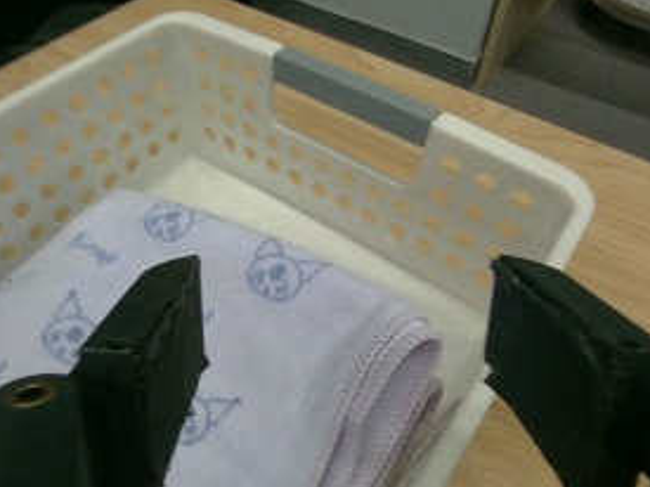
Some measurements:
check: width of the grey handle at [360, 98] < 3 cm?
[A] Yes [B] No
[A]
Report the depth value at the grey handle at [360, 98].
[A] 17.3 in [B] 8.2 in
[B]
